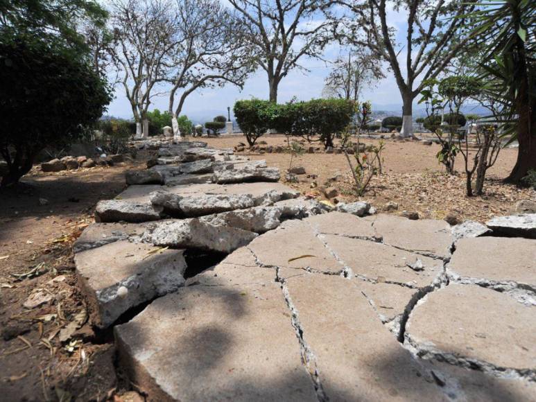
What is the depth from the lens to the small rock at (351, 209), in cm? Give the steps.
Edge pixels: (335, 206), (370, 209)
Physical span parallel to the image plane ≈ 28.2 cm
Span in pixels = √((370 - 335)² + (209 - 206)²) = 35 px
Focal length ≈ 350 px
Depth = focal length · physical span / span in pixels = 350 · 28.2 / 35 = 282.0 cm
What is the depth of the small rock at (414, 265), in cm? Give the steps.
Edge pixels: (406, 265), (424, 265)
Physical span parallel to the image plane ≈ 9.4 cm
Span in pixels = 424 - 406 = 18 px
Depth = focal length · physical span / span in pixels = 350 · 9.4 / 18 = 182.8 cm
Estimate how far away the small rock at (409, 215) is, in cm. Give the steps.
Edge pixels: (400, 214), (419, 216)
Physical span parallel to the image plane ≈ 15.4 cm
Span in pixels = √((419 - 400)² + (216 - 214)²) = 19 px
Depth = focal length · physical span / span in pixels = 350 · 15.4 / 19 = 283.7 cm
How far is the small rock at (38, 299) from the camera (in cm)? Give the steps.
Edge pixels: (23, 306), (53, 294)
Physical span parallel to the image plane ≈ 15.0 cm
Span in pixels = √((53 - 23)² + (306 - 294)²) = 32 px
Depth = focal length · physical span / span in pixels = 350 · 15.0 / 32 = 164.1 cm
